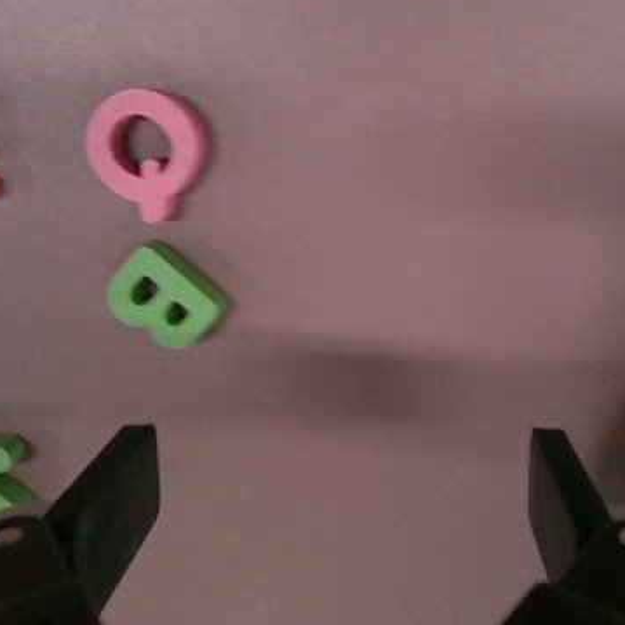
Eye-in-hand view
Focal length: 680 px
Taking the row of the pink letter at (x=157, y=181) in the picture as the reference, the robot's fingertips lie below it.
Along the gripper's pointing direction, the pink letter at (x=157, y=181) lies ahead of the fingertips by 0.04 metres.
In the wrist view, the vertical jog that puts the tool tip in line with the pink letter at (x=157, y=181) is 0.07 metres up.
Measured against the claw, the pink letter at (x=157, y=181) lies left.
